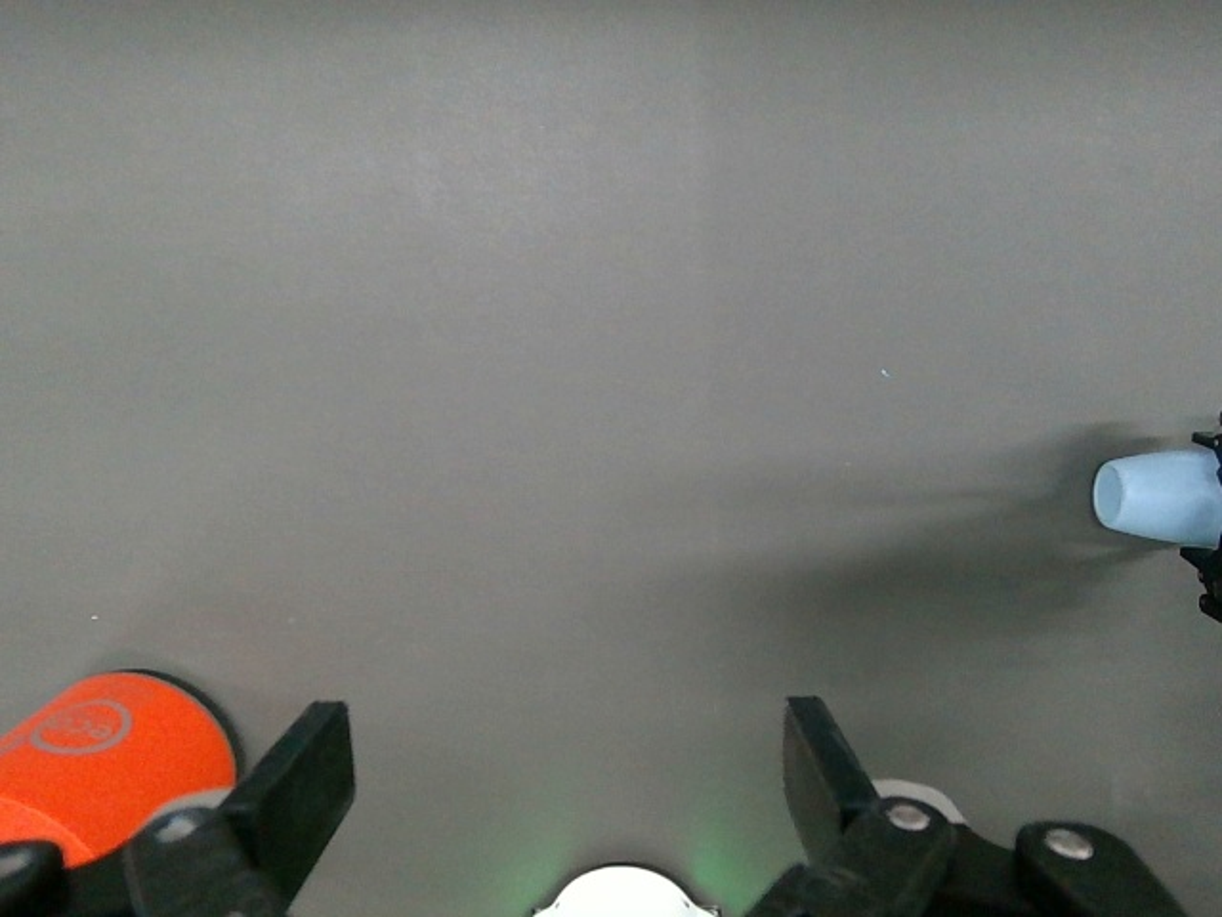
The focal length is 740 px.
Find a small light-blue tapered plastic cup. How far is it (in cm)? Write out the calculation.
Position in the image: (1159, 495)
Edges: (1157, 453), (1157, 539)
Size in pixels = 539 − 453 = 86 px
Physical size ≈ 6.4 cm
Distance = focal length × physical size ÷ size in pixels = 740 × 6.4 ÷ 86 = 55.1 cm
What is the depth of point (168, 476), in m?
0.632
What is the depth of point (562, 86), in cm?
54.4
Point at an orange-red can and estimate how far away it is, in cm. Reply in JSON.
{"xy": [128, 744], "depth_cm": 59.6}
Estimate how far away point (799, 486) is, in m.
0.608
